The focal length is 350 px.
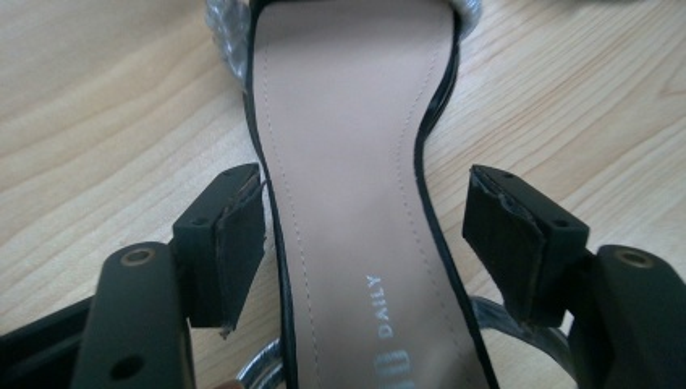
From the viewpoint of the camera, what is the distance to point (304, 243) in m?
0.099

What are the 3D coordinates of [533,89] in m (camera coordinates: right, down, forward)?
(0.083, -0.046, 0.153)

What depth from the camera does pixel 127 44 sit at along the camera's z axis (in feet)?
0.469

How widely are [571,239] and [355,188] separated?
2.29 inches

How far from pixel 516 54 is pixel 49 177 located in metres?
0.198

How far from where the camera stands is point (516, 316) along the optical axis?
8.1cm

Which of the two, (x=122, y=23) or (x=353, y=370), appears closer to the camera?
(x=353, y=370)

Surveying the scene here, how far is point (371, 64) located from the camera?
13.2 cm

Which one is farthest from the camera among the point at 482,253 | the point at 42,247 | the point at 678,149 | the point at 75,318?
the point at 678,149

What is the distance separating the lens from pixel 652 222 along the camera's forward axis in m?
0.147

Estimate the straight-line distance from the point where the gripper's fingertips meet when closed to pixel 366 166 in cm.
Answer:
1.2

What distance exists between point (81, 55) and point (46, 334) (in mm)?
125

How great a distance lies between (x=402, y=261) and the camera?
0.097 meters

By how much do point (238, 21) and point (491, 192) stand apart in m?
0.099

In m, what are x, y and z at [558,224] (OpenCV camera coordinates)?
(0.045, 0.006, 0.073)

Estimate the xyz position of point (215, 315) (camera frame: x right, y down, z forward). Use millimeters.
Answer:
(-28, 26, 76)

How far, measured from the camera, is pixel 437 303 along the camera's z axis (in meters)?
0.092

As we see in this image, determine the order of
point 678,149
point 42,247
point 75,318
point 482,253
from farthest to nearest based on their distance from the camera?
1. point 678,149
2. point 42,247
3. point 482,253
4. point 75,318

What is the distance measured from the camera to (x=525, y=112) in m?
0.151

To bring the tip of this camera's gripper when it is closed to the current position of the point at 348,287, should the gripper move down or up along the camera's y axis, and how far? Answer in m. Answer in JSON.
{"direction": "down", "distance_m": 0.023}

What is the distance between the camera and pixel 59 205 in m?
0.131

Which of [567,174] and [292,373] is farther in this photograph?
[567,174]

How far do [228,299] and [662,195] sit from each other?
17.8cm

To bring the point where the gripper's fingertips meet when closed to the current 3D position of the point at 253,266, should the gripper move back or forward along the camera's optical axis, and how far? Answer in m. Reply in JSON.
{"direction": "back", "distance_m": 0.019}

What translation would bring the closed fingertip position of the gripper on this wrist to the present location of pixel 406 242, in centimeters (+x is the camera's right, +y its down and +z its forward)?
(0.8, 1.2, -1.2)

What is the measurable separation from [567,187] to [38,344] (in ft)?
0.568

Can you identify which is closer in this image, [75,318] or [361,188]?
[75,318]
